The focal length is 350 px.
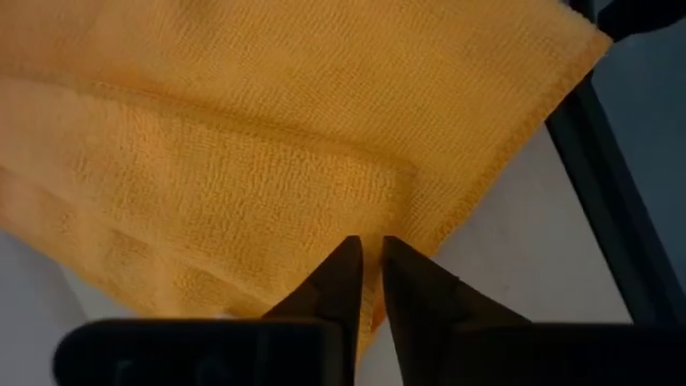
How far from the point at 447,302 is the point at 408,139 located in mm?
66

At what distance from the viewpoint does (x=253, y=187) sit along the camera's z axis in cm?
12.0

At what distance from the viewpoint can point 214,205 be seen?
122 millimetres

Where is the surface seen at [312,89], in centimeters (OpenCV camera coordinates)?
(-1.2, -3.7, 12.1)

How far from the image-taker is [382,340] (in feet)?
0.447

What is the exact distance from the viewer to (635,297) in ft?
0.430

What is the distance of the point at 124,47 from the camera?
0.126 m

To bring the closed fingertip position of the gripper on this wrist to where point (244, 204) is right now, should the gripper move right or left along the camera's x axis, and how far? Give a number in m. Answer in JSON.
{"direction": "left", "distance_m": 0.045}

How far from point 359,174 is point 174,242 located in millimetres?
72

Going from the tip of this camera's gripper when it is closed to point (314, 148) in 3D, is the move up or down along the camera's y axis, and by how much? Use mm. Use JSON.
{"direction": "up", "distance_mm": 35}

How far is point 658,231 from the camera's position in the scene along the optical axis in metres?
0.129

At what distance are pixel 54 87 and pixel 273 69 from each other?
0.081 metres

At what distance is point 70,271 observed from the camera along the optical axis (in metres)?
0.139

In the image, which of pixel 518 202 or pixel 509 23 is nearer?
pixel 509 23

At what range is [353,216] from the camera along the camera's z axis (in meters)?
0.117

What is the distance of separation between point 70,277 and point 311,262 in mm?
102

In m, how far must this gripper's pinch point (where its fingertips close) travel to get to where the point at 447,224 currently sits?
0.028

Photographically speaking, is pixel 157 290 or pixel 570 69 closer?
pixel 570 69

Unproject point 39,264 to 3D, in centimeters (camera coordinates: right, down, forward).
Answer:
(-12.5, 2.7, 13.9)

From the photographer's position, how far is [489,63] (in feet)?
0.363

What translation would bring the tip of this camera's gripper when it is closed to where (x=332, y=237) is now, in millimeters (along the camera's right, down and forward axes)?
(-15, -5, 10)

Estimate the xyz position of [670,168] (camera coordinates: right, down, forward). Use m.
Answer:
(0.120, -0.010, 0.127)

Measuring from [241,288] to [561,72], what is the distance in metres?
0.129

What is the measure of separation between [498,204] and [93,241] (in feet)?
0.510
